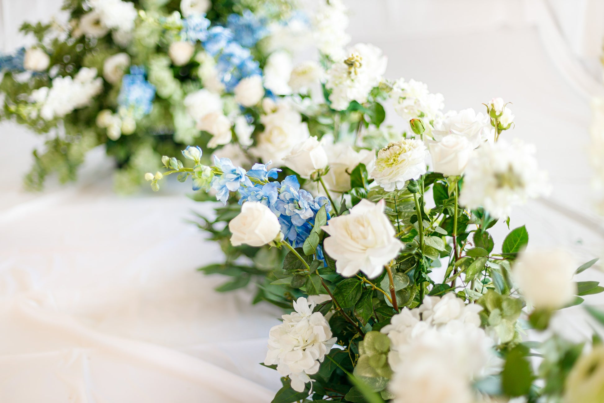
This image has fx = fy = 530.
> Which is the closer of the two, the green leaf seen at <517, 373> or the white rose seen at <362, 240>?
The green leaf
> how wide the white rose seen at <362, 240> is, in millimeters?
77 millimeters
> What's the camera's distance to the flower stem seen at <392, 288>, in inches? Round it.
22 inches
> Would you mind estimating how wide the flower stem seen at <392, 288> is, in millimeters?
5 millimeters
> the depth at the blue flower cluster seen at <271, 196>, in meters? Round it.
0.59 meters
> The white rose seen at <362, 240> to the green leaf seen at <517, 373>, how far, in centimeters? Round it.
17 centimeters
